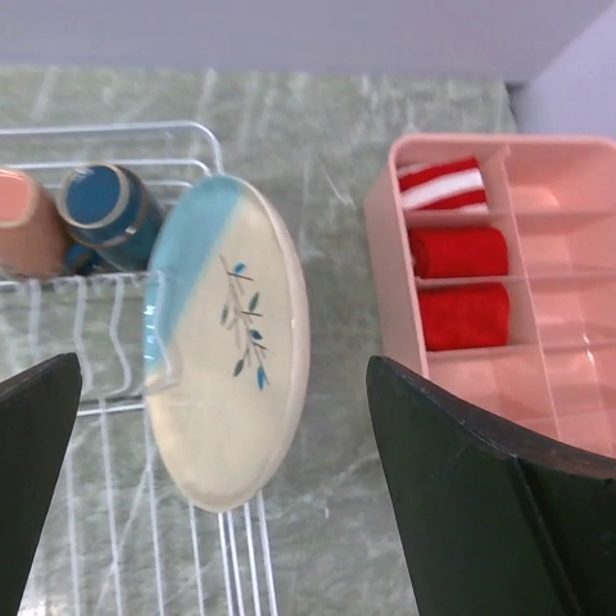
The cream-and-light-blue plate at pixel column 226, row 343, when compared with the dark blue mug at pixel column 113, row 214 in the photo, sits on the right.
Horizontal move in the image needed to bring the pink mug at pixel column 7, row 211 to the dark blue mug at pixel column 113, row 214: right.
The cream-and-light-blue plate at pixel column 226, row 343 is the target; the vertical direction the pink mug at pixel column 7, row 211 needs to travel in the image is down.
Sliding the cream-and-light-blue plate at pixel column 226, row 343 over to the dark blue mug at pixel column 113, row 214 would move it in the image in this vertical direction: up.
